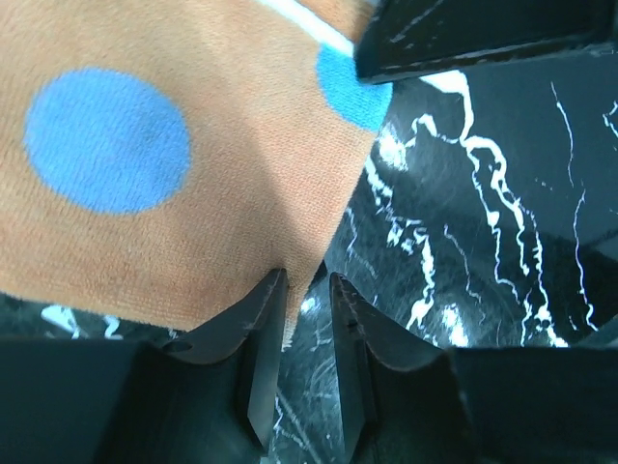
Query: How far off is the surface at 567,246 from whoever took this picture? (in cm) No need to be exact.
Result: 20 centimeters
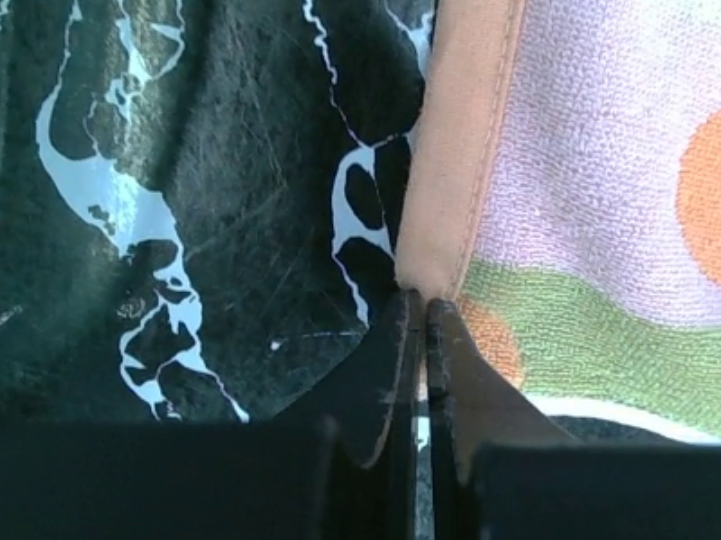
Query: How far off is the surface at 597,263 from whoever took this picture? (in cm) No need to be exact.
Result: 15 centimeters
